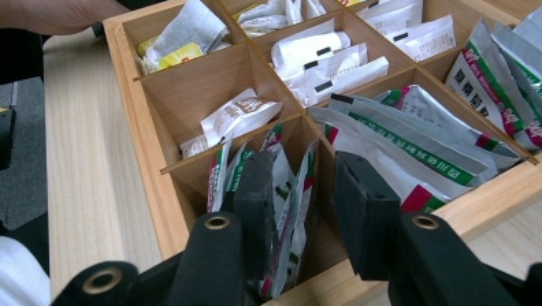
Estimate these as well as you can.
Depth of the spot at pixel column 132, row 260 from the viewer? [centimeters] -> 18.6 centimeters.
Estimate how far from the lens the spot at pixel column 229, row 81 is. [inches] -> 7.8 inches.
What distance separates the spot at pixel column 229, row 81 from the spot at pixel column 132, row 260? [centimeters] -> 13.0 centimeters.
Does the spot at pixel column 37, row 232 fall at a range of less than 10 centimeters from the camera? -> Nope.
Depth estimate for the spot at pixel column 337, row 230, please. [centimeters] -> 17.0 centimeters.
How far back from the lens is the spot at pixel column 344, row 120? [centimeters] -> 14.0 centimeters.
